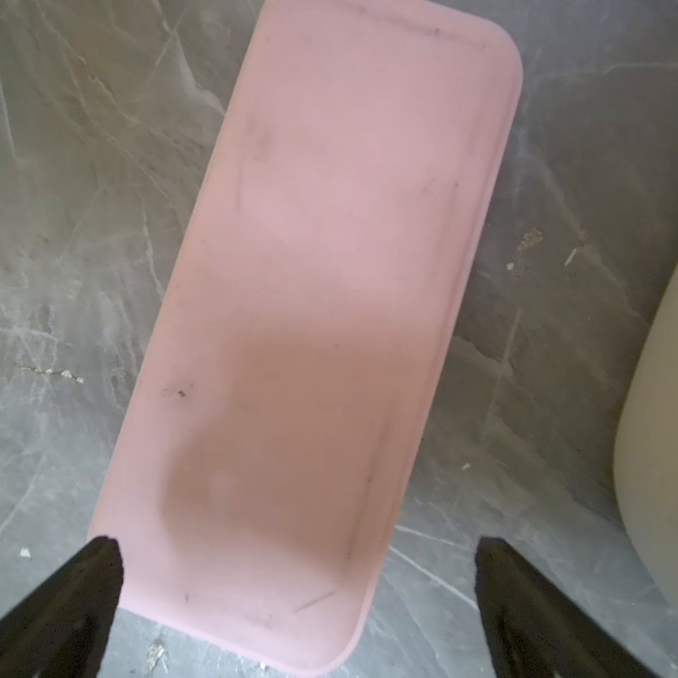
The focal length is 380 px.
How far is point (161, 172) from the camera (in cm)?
15.4
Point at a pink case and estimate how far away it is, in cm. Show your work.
Pixel: (273, 427)
Edge pixels: (172, 278), (442, 362)
Apparent size = sqrt((442 - 172)^2 + (362 - 278)^2) = 283 px
Real size: about 8.8 cm
Distance = focal length * real size / apparent size = 380 * 8.8 / 283 = 11.8 cm
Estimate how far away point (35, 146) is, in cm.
15.6
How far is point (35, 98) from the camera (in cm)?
15.7
